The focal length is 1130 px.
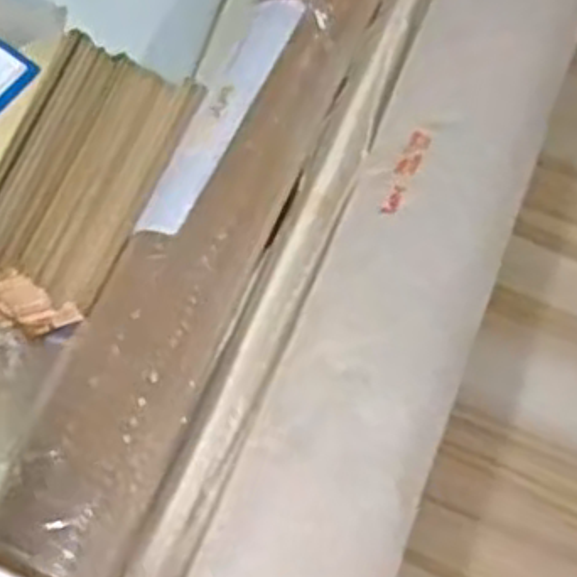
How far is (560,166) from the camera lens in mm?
874

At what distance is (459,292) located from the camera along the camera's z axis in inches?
28.04

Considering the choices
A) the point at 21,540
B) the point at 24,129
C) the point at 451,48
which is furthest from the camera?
the point at 451,48

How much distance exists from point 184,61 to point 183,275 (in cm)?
27.9

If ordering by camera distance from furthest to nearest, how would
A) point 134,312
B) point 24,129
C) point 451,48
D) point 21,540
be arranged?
1. point 451,48
2. point 24,129
3. point 134,312
4. point 21,540

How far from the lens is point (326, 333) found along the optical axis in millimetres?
673

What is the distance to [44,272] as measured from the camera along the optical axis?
0.68m

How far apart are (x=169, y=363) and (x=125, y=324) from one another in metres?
0.04

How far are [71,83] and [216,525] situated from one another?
32.5 cm

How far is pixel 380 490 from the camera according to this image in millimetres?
633

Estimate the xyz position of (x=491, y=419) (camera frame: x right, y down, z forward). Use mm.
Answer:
(128, 83, 730)

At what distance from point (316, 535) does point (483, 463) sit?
0.15 meters

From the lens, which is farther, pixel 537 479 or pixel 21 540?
pixel 537 479

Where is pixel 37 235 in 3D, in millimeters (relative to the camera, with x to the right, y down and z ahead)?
(-156, -33, 696)

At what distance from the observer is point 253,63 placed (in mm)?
770

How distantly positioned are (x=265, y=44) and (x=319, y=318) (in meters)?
0.21

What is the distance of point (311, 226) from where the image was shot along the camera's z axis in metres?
0.75

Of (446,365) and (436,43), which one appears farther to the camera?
(436,43)

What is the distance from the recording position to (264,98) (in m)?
0.76

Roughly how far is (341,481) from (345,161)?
248 millimetres

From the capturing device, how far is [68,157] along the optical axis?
73.9 cm

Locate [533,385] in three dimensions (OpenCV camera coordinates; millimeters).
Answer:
(158, 63, 750)

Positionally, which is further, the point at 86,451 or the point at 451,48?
the point at 451,48
